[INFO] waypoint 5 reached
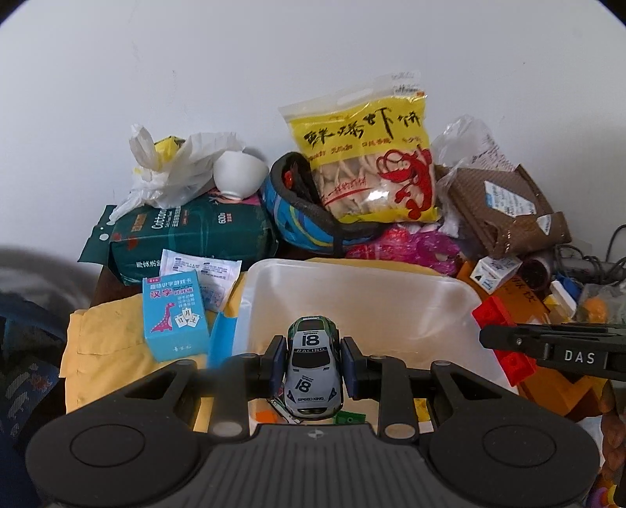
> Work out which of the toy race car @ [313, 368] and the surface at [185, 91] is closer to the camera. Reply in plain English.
Between the surface at [185, 91] and the toy race car @ [313, 368], the nearer to the camera turns out to be the toy race car @ [313, 368].
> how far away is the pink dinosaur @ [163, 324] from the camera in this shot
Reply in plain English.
Seen from the camera, the pink dinosaur @ [163, 324] lies at a depth of 30.6 centimetres.
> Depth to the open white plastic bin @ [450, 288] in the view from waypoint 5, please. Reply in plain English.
Seen from the camera, the open white plastic bin @ [450, 288] in the view from waypoint 5 lies at a depth of 32.4 centimetres.
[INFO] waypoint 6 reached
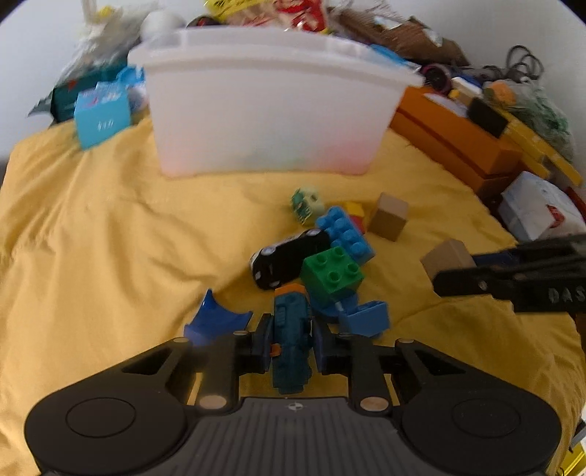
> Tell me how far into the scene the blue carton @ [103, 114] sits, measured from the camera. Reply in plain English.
The scene depth at the blue carton @ [103, 114] is 24.8 centimetres.
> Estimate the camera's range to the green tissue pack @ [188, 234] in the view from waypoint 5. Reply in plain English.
The distance between the lens and the green tissue pack @ [188, 234] in the view from waypoint 5 is 40.0 centimetres.
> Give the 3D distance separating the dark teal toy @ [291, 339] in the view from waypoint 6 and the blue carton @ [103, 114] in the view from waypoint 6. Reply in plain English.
The distance of the dark teal toy @ [291, 339] in the view from waypoint 6 from the blue carton @ [103, 114] in the view from waypoint 6 is about 35.0 centimetres.
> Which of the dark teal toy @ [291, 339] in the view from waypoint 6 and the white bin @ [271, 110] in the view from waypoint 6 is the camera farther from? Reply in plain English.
Measured from the camera, the farther of the dark teal toy @ [291, 339] in the view from waypoint 6 and the white bin @ [271, 110] in the view from waypoint 6 is the white bin.
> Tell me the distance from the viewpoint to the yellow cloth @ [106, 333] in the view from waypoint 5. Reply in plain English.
Measured from the camera, the yellow cloth @ [106, 333] in the view from waypoint 5 is 30.5 centimetres away.
